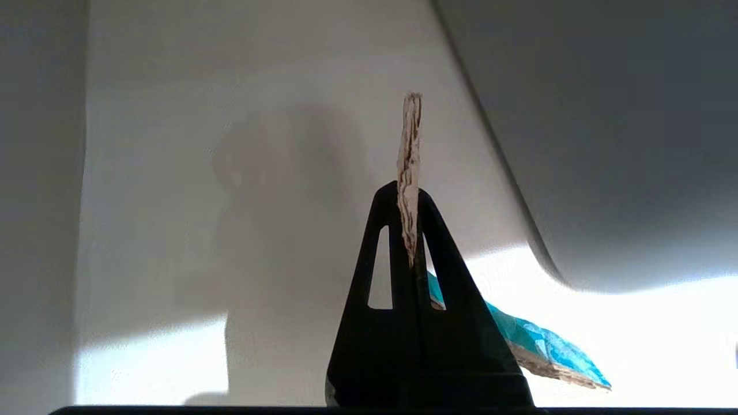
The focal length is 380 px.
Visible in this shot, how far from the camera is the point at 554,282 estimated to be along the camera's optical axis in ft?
0.629

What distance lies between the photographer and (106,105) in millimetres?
220

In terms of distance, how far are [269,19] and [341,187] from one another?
5.50 inches

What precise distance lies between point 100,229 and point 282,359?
0.372 feet

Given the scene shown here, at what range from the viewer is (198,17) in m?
0.256

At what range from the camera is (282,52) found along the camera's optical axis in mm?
250

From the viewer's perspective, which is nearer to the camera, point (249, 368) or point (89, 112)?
point (249, 368)

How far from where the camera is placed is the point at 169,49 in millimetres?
242

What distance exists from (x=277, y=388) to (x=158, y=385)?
0.168 ft

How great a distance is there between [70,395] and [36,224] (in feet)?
0.280

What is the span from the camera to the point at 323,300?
0.607 feet

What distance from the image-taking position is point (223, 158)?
0.699ft

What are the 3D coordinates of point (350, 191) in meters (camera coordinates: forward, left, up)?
(0.211, 0.010, 0.011)

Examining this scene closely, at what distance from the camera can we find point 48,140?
206mm

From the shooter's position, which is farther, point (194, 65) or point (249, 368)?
point (194, 65)

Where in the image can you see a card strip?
(409, 173)

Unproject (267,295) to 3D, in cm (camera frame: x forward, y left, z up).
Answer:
(18.4, 4.9, -4.1)
